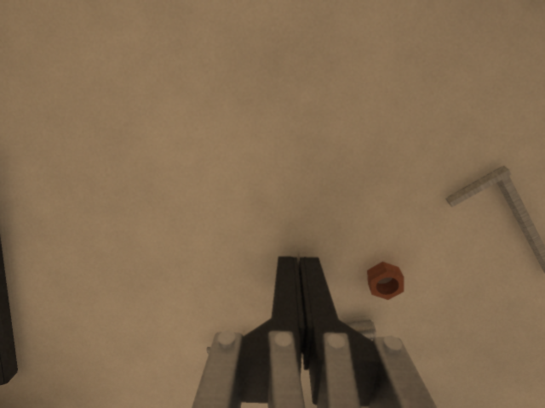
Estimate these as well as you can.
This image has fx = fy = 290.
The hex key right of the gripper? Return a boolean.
True
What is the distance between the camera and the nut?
121 millimetres.
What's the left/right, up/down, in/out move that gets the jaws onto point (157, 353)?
71 millimetres left, 57 millimetres down, 7 millimetres forward.
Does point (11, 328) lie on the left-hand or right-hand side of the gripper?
Left.
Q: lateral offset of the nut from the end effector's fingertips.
38 millimetres right.
